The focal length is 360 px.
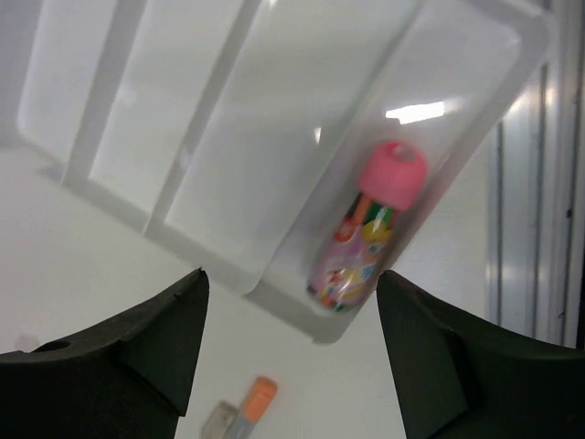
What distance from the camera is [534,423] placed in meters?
0.057

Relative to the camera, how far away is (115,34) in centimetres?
28.0

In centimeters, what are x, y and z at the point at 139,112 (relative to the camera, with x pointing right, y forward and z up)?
(-13.3, 29.7, 9.3)

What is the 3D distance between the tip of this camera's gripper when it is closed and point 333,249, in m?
0.125

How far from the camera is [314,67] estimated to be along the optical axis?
0.263 m

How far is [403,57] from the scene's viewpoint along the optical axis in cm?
25.1

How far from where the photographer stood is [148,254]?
13.53 inches

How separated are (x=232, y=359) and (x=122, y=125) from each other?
0.246 m

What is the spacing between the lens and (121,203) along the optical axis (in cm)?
32.9

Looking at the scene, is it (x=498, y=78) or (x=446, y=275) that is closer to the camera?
(x=498, y=78)

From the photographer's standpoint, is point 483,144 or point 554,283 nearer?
point 483,144

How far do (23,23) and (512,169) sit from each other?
1.304 feet

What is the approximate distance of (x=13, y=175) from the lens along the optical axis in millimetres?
341

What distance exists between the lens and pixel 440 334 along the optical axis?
84 mm

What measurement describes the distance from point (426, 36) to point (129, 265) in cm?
32.4

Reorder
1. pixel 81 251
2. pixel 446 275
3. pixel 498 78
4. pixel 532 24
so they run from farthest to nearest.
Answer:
pixel 81 251 → pixel 446 275 → pixel 498 78 → pixel 532 24

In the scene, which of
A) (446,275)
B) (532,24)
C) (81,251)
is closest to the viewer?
(532,24)

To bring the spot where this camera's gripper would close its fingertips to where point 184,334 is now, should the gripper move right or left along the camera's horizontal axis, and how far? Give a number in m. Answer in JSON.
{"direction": "left", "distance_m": 0.035}

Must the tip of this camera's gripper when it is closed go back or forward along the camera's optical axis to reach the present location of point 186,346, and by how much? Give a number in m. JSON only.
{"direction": "back", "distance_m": 0.031}

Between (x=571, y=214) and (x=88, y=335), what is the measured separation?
0.320 metres

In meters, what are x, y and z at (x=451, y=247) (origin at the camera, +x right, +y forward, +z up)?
(0.124, 0.293, -0.019)

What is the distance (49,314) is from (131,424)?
394mm

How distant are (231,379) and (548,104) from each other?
1.215 feet

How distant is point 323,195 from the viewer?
291 mm

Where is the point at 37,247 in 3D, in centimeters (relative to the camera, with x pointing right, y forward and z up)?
(-26.8, 36.3, -2.4)

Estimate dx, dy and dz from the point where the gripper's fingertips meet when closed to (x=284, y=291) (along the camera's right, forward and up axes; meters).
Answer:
(-0.010, 0.179, -0.040)

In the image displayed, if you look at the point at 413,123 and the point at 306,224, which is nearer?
the point at 413,123
